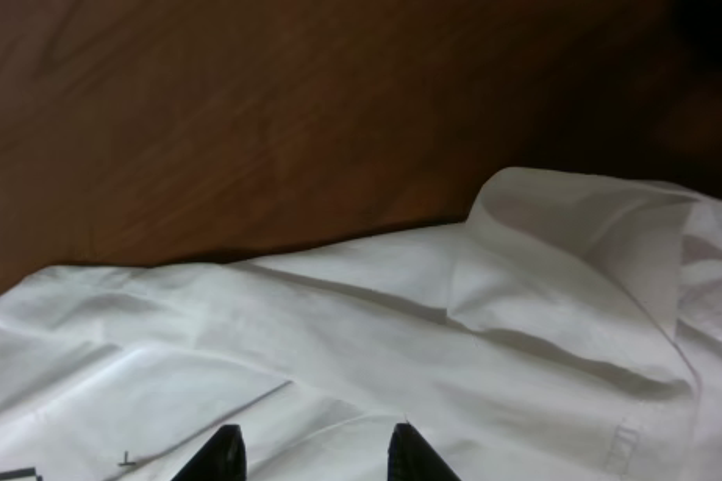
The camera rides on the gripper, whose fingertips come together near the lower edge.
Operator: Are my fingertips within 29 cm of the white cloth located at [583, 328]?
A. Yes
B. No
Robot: A
